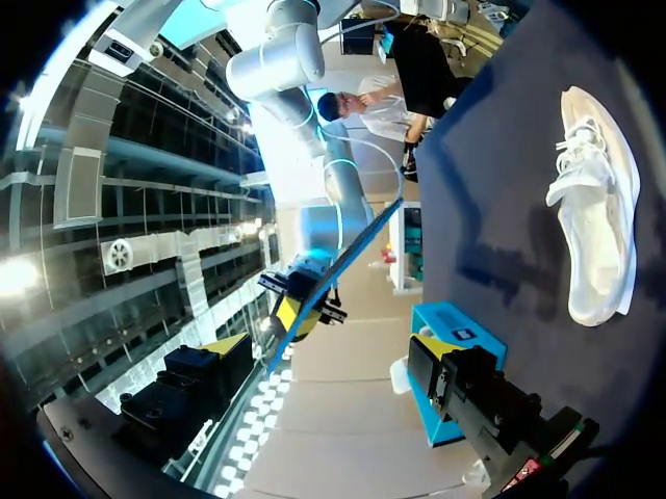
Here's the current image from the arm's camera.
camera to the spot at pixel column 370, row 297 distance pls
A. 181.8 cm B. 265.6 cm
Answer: B.
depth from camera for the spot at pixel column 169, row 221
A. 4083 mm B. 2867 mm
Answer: A.
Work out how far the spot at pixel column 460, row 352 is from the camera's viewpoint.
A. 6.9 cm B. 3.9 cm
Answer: A.
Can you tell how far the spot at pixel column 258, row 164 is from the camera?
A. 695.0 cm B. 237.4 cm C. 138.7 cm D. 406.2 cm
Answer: A.
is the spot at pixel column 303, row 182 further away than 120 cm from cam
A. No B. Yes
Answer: B.
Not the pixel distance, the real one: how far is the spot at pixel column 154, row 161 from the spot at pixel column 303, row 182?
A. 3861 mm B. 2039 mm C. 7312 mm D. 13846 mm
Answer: A.
